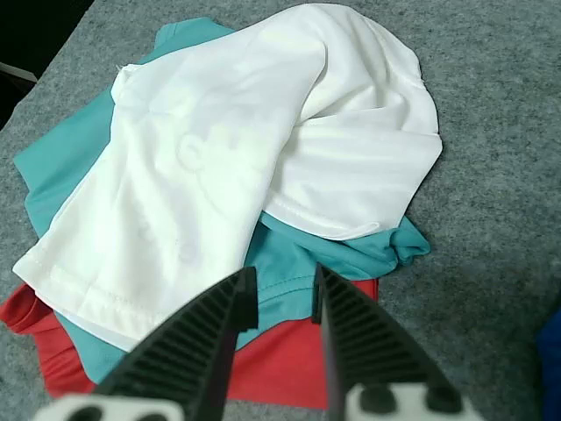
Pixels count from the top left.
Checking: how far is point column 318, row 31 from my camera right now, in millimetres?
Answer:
approx. 281 millimetres
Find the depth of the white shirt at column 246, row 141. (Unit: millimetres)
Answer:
approx. 255 millimetres
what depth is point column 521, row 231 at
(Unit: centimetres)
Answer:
approx. 24.8 centimetres
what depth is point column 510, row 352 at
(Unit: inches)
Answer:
approx. 8.9 inches
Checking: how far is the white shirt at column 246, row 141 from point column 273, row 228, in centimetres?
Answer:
approx. 5.9 centimetres
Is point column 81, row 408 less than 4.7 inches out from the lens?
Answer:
yes
